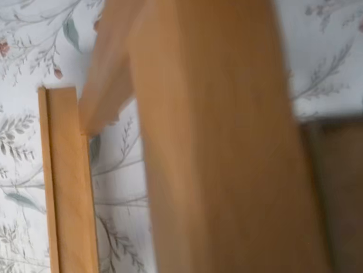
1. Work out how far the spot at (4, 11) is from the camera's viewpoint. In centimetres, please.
~28.6 centimeters.
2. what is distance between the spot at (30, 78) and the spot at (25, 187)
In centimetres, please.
~9.4 centimeters.
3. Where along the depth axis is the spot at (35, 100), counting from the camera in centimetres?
~27.0 centimeters.
